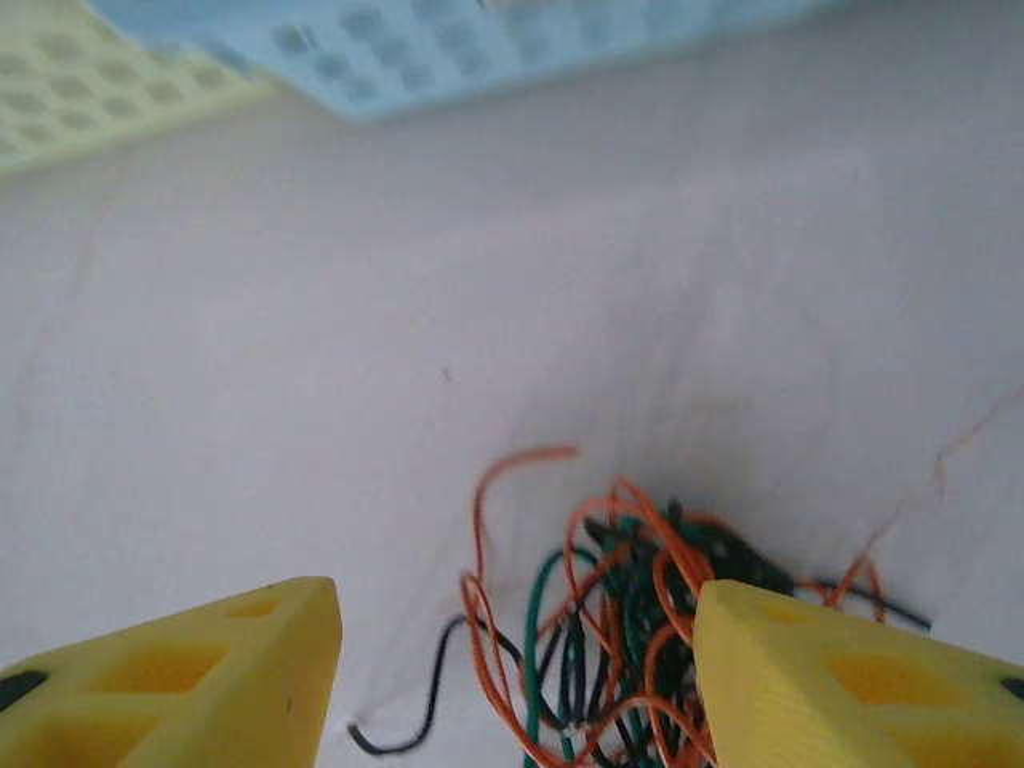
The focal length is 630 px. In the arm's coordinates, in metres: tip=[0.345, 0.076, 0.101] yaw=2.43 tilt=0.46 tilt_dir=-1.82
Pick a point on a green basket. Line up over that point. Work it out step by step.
Green basket: pixel (80, 96)
Going straight down, the gripper lands at: (581, 488)
Offset right in the image ≈ -0.126 m
Offset up in the image ≈ 0.104 m
Image right, in the arm's axes = (cos(yaw), sin(yaw)) = (cos(2.43), sin(2.43)) = (-0.757, 0.653)
Image up, in the arm's axes = (-sin(yaw), cos(yaw)) = (-0.653, -0.757)
Move = offset right × image right + offset up × image up = -0.126 × (-0.757, 0.653) + 0.104 × (-0.653, -0.757) = (0.027, -0.161) m
Goal = tip + move = (0.345, 0.076) + (0.027, -0.161) = (0.372, -0.085) m
Length of the move = √(0.027² + (-0.161)²) = 0.163 m
Lined up already (within 0.02 m)? 0.163 ≥ 0.02, so no
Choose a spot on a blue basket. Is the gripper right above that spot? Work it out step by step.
Blue basket: pixel (480, 48)
Going straight down, the gripper lands at: (581, 488)
Offset right in the image ≈ -0.020 m
Offset up in the image ≈ 0.106 m
Image right, in the arm's axes = (cos(yaw), sin(yaw)) = (cos(2.43), sin(2.43)) = (-0.757, 0.653)
Image up, in the arm's axes = (-sin(yaw), cos(yaw)) = (-0.653, -0.757)
Move = offset right × image right + offset up × image up = -0.020 × (-0.757, 0.653) + 0.106 × (-0.653, -0.757) = (-0.054, -0.093) m
Goal = tip + move = (0.345, 0.076) + (-0.054, -0.093) = (0.291, -0.017) m
Length of the move = √((-0.054)² + (-0.093)²) = 0.108 m
Lined up (within 0.02 m)? 0.108 ≥ 0.02, so no
